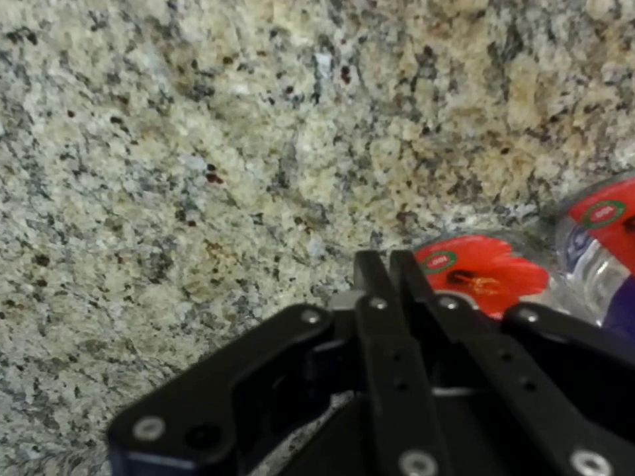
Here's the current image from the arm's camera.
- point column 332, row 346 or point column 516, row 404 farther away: Point column 332, row 346.
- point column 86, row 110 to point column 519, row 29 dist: 19 cm.
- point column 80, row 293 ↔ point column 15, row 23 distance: 14 cm.
